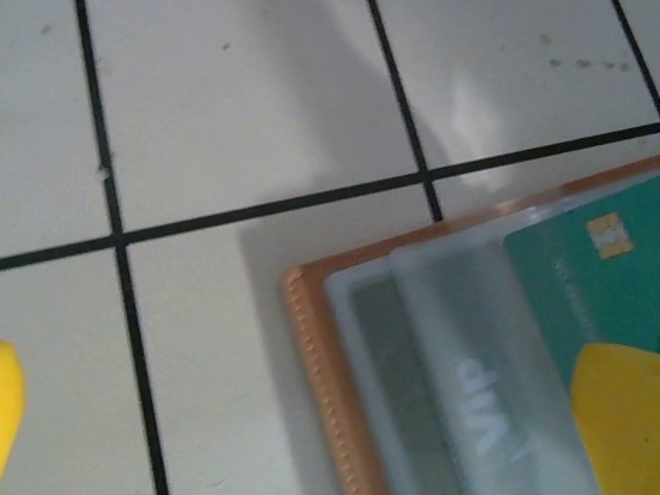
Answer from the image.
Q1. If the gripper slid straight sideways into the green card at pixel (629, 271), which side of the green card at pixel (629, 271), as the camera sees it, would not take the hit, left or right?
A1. right

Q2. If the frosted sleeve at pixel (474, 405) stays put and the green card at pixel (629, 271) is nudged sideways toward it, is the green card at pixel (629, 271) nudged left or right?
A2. left

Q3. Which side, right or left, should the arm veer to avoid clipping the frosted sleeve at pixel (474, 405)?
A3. left

